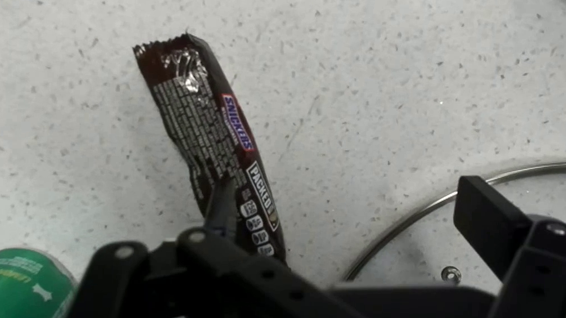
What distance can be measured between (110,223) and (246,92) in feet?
0.35

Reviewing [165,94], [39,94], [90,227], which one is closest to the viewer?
[165,94]

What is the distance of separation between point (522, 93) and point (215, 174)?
16.6cm

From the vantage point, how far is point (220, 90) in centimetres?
19.0

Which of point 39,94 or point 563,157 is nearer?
point 39,94

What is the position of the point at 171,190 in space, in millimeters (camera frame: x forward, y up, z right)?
(225, -17, -62)

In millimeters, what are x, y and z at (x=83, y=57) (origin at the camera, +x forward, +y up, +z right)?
(200, 51, -100)

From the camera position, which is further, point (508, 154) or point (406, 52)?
point (508, 154)

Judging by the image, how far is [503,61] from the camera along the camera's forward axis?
0.706 ft

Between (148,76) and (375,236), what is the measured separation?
0.502 feet

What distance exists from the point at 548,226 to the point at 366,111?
11.6 cm

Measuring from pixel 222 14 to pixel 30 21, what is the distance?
0.09 metres

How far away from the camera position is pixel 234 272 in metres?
0.09

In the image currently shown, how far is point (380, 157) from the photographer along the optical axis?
22.7cm

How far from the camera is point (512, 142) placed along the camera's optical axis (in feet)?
0.75

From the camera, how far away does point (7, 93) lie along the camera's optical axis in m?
0.20

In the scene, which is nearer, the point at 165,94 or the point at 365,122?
the point at 165,94

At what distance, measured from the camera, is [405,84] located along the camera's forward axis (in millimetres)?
216

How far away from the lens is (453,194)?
23.6cm

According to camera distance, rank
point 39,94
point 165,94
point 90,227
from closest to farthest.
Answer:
point 165,94
point 39,94
point 90,227

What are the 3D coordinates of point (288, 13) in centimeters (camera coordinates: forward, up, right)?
(20.1, 7.2, 0.2)

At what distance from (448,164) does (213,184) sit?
130 millimetres

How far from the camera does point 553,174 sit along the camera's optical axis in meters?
0.24
